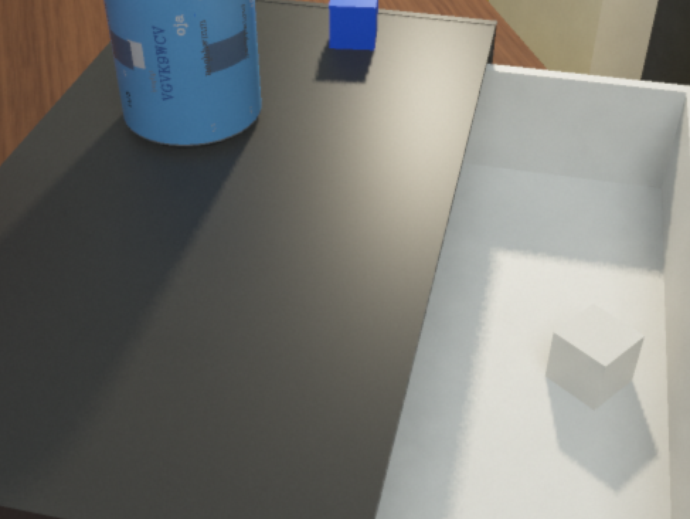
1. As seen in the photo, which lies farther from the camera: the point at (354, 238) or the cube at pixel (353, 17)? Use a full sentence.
Out of the point at (354, 238) and the cube at pixel (353, 17), the one further from the camera is the cube at pixel (353, 17).
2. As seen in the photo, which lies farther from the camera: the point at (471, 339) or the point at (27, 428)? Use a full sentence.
Out of the point at (471, 339) and the point at (27, 428), the one further from the camera is the point at (471, 339).
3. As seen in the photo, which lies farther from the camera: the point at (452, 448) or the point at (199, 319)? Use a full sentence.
Out of the point at (452, 448) and the point at (199, 319), the one further from the camera is the point at (452, 448).
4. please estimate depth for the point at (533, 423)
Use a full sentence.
The camera sees the point at (533, 423) at a depth of 48.6 cm.
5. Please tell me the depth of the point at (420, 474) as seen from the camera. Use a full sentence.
In camera coordinates, the point at (420, 474) has a depth of 46.2 cm.
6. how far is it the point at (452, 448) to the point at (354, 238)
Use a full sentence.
The vector from the point at (452, 448) to the point at (354, 238) has a length of 11.7 cm.
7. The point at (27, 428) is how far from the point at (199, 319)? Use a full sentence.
The Euclidean distance from the point at (199, 319) to the point at (27, 428) measures 8.2 cm.
